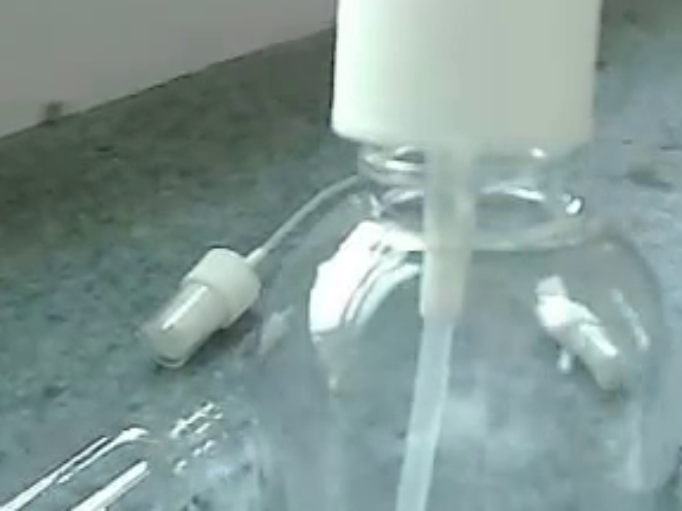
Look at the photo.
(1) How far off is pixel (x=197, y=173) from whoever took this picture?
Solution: 17.5 in
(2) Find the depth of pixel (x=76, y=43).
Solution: 19.3 in
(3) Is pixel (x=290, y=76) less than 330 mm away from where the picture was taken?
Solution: nope
